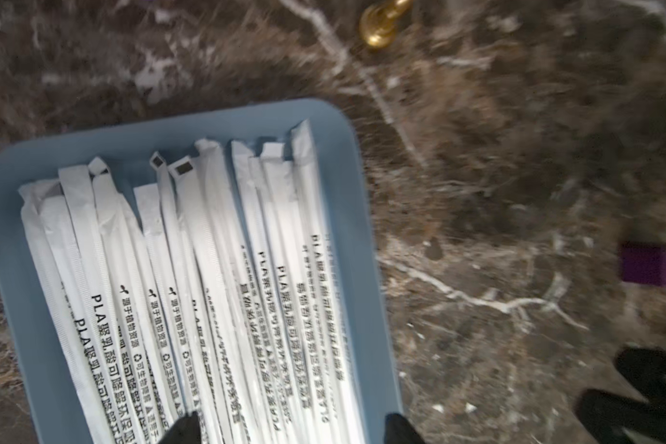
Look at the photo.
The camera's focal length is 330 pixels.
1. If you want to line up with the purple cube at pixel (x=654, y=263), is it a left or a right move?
right
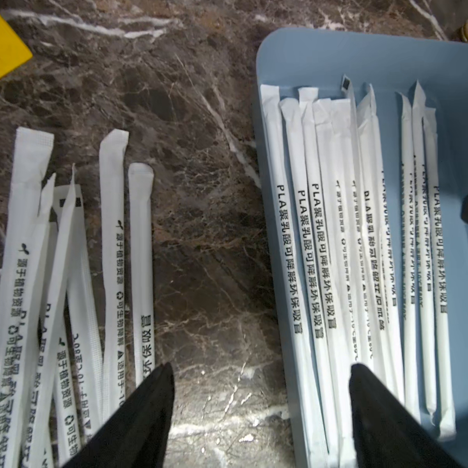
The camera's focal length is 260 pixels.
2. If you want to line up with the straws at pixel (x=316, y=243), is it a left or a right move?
right
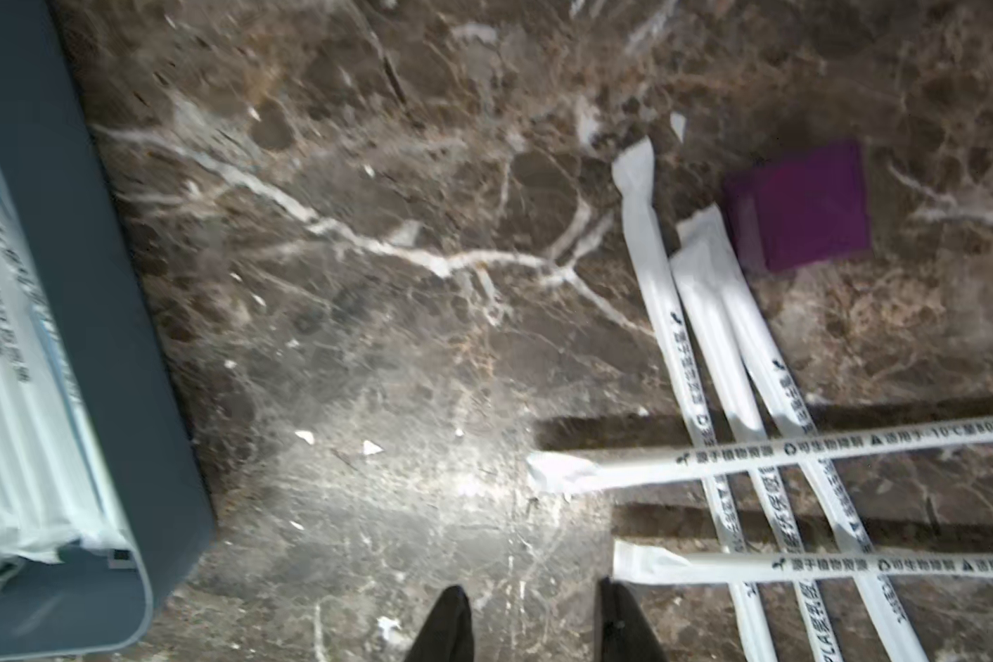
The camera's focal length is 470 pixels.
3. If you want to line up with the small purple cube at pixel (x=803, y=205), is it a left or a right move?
right
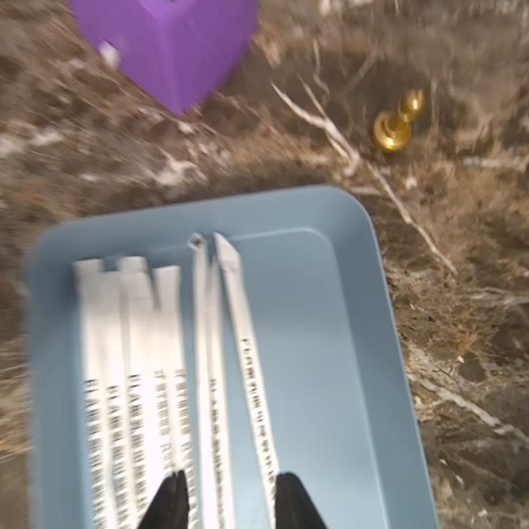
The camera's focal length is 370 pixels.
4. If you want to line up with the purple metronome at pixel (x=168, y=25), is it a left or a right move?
left
